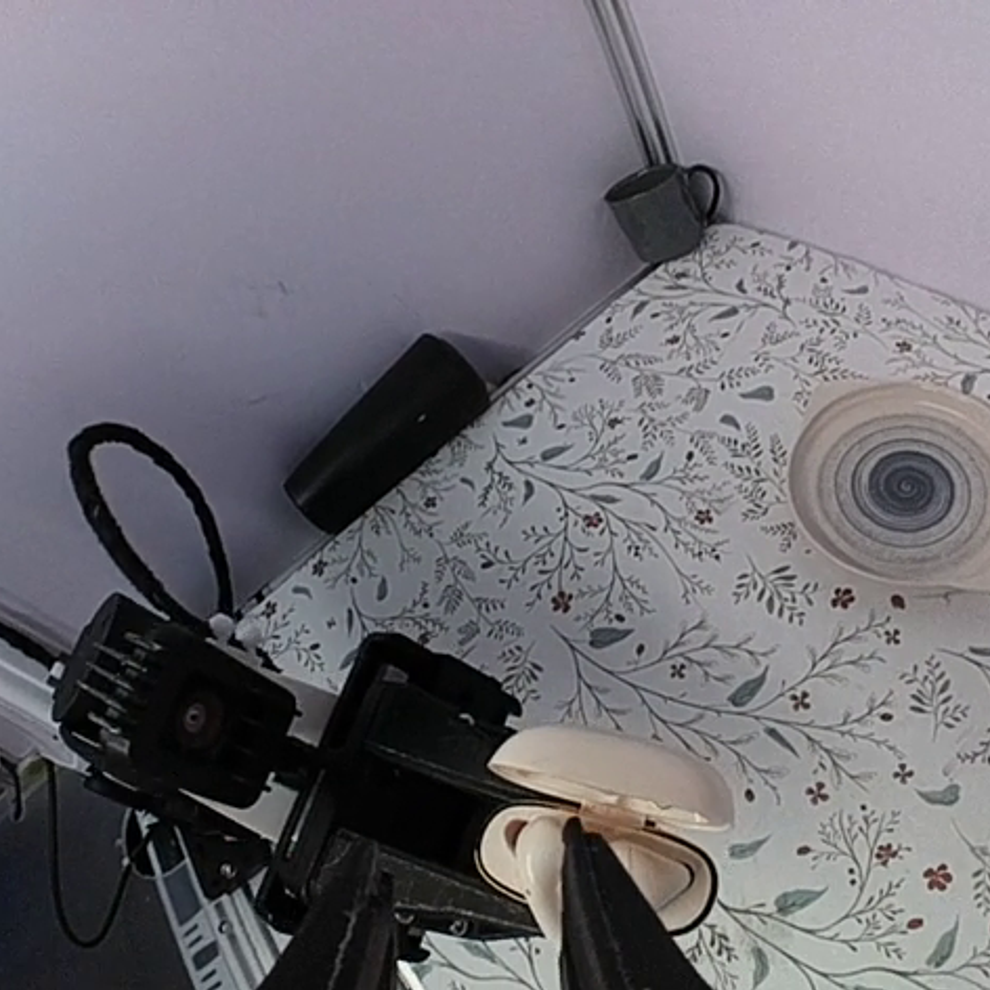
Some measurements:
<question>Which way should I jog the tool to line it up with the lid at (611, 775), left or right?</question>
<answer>It's right for the lid at (611, 775).</answer>
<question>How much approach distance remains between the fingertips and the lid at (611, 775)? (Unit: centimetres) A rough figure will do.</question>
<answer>Around 3 centimetres to go.</answer>
